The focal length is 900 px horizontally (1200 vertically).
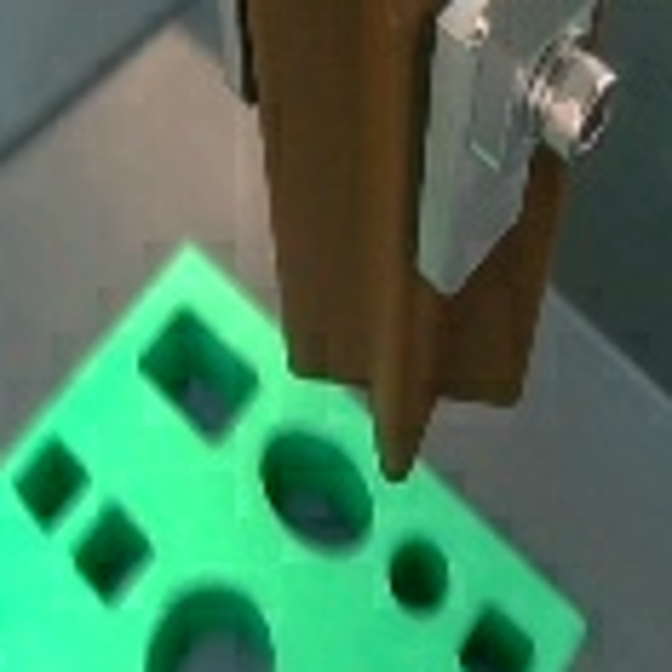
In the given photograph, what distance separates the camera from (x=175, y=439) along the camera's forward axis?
0.405 m

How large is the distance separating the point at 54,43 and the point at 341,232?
1.421 ft

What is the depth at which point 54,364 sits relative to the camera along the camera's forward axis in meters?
0.477

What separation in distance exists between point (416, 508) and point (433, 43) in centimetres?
29.3

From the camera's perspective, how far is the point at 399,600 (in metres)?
0.419

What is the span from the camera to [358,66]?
0.141 meters

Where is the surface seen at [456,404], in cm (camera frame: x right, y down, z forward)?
(6.3, 2.7, 47.3)

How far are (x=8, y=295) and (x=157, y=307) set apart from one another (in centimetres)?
11.5

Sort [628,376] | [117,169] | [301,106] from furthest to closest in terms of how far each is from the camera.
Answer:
[117,169]
[628,376]
[301,106]

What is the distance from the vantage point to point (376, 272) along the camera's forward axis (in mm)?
162

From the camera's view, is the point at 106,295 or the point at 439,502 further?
the point at 106,295

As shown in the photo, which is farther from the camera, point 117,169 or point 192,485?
point 117,169

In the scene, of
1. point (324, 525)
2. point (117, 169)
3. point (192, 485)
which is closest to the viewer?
point (192, 485)

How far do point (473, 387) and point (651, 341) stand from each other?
309 mm

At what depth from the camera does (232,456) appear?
40.3 cm

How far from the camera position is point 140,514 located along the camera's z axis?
0.390 meters

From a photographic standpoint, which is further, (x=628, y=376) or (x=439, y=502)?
(x=628, y=376)

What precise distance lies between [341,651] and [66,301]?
0.741ft

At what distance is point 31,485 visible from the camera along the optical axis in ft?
1.327

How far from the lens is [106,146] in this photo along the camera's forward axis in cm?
53.9

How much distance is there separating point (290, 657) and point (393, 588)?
0.064 meters

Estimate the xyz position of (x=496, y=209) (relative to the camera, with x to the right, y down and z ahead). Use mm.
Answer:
(23, -14, 131)

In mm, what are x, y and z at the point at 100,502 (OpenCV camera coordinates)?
(-104, 55, 392)
